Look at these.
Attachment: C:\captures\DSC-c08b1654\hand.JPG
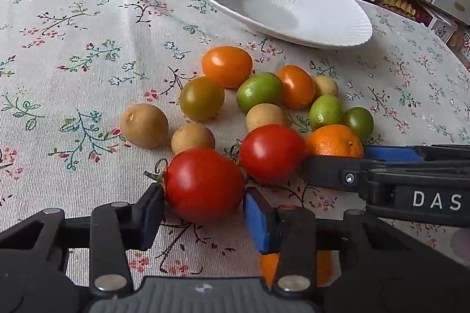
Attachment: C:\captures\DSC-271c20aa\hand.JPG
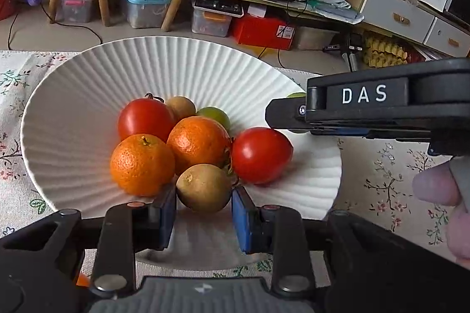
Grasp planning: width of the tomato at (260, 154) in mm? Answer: Just about 36 mm.
